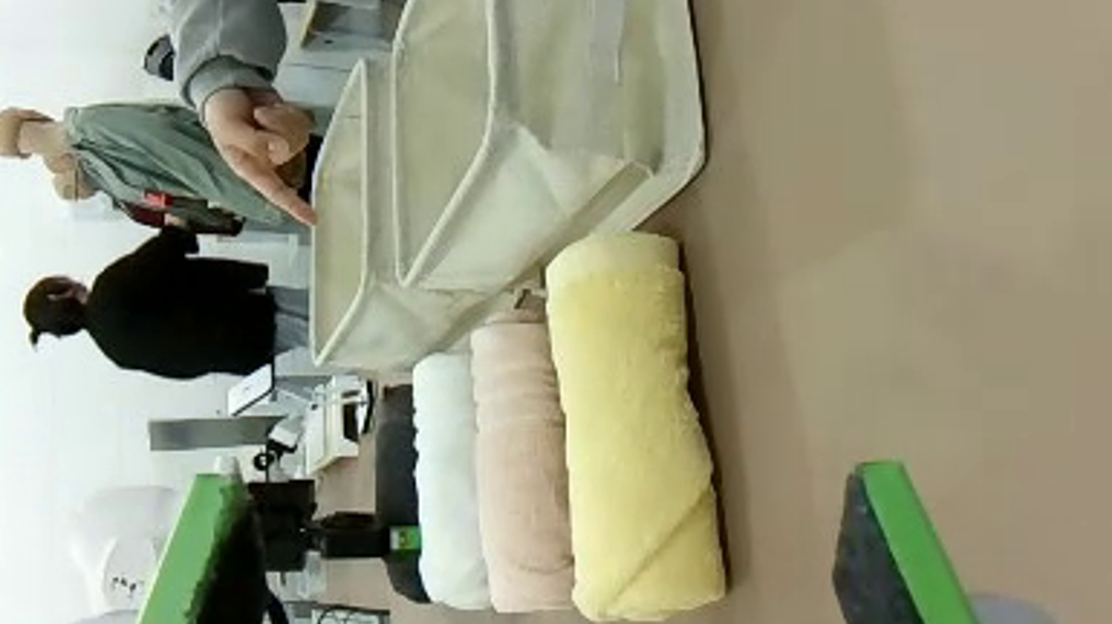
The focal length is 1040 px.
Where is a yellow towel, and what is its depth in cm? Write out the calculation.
Position in the image: (639, 463)
Endpoints: (616, 234), (652, 616)
Size in the image = sqrt((652 - 616)**2 + (616 - 234)**2) = 384 px
Physical size ~ 21.0 cm
Depth = focal length * physical size / size in the image = 1040 * 21.0 / 384 = 56.9 cm
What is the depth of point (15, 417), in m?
4.42
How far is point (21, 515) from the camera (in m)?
4.24
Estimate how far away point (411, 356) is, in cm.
102.1
